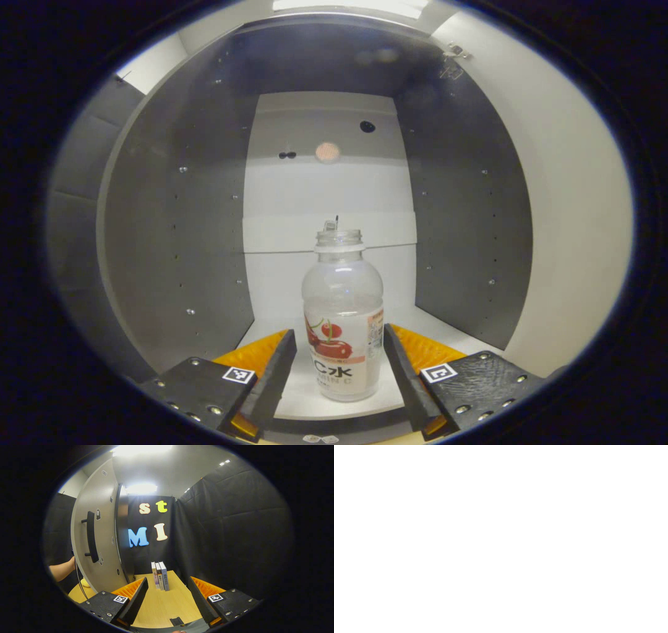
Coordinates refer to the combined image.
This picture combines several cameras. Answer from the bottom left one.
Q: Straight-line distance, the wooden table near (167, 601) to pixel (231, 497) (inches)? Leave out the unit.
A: 20.4
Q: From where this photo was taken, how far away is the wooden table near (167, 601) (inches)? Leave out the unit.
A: 8.7
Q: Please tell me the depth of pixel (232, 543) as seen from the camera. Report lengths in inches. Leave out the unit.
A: 10.2
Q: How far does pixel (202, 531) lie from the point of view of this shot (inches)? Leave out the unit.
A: 17.1
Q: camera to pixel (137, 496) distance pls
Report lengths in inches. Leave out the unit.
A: 27.0
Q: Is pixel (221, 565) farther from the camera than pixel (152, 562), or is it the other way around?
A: pixel (152, 562)
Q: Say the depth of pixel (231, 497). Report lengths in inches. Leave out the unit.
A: 8.7
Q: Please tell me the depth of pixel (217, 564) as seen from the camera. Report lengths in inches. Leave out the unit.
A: 13.3
